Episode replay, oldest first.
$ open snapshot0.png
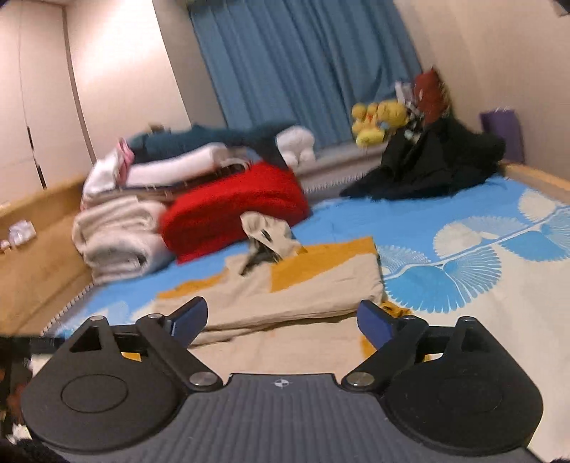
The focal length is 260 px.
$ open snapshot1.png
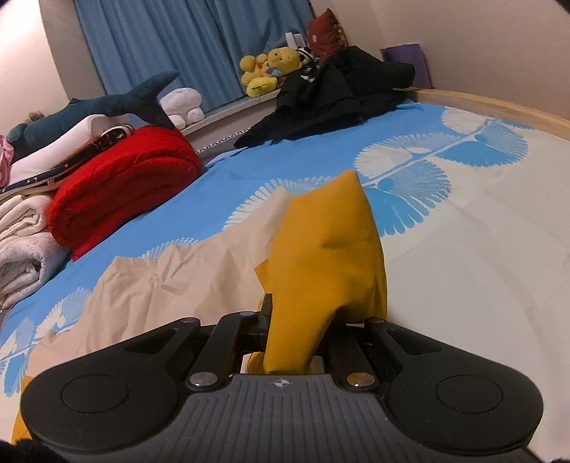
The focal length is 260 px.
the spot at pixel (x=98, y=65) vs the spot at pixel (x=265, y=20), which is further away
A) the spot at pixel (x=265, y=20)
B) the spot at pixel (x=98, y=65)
A
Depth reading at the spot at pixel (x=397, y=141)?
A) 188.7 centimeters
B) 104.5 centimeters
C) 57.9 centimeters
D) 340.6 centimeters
C
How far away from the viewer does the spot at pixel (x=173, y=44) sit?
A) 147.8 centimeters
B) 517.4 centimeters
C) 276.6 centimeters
A
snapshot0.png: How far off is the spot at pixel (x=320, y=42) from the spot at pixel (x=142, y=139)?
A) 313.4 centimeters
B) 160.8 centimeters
B
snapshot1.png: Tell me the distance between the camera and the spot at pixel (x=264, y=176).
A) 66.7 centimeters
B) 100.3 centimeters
A
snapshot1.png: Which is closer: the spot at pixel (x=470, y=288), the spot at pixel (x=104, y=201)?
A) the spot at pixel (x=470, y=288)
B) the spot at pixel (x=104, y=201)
A
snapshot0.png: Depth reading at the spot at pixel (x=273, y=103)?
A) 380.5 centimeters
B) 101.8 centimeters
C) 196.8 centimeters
C
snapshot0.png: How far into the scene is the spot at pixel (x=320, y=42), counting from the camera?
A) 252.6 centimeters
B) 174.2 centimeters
B
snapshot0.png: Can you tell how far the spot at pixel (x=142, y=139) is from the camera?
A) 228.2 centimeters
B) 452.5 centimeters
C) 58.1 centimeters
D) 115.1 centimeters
D
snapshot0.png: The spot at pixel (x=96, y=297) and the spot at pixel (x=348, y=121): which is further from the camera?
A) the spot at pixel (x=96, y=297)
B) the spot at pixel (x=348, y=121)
B
